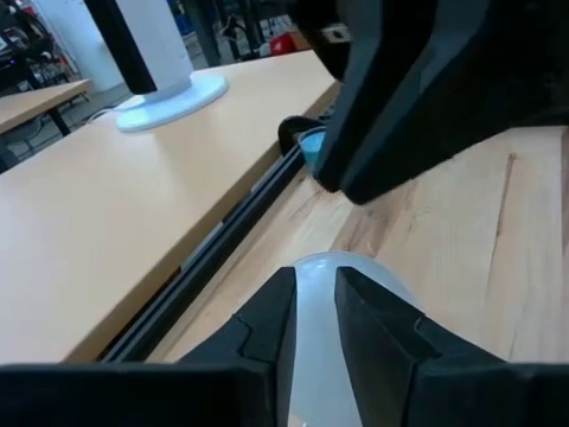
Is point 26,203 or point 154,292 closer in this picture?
point 154,292

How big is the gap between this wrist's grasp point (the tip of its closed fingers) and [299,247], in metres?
0.278

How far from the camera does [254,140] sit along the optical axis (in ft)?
2.059

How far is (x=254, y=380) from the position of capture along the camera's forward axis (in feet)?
0.116

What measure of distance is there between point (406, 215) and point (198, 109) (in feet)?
2.063

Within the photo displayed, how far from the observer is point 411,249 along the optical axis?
339 mm

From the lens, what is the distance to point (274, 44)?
2785 millimetres

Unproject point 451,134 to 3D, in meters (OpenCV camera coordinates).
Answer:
(0.051, -0.024, 0.117)

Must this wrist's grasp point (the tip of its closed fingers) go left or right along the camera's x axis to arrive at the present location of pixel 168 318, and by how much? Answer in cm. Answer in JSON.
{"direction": "left", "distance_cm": 11.3}

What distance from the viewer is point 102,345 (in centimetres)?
36.4

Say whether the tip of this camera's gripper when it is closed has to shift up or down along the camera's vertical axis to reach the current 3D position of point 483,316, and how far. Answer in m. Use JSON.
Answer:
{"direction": "down", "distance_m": 0.052}

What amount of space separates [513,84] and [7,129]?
5.167ft

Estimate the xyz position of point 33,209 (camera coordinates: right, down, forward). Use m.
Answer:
(-0.441, -0.007, 0.667)

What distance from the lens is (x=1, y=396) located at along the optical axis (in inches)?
1.33

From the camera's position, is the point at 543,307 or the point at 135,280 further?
the point at 135,280

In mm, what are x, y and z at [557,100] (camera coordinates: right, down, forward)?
(85, -35, 120)

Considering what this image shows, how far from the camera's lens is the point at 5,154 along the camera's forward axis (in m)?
1.465

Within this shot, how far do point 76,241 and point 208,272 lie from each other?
0.252 metres

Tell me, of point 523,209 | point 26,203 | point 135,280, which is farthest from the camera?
point 26,203

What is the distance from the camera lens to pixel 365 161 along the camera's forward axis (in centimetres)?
11.9

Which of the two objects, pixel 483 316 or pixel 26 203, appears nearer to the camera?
pixel 483 316

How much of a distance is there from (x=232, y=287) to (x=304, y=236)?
3.52 inches

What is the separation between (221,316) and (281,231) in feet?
0.384

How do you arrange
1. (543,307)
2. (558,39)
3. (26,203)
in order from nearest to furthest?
1. (558,39)
2. (543,307)
3. (26,203)

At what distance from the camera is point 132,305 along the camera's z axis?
392 mm

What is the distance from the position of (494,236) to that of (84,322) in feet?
1.276

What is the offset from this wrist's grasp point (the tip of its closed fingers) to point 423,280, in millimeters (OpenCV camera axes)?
(102, 34, 198)
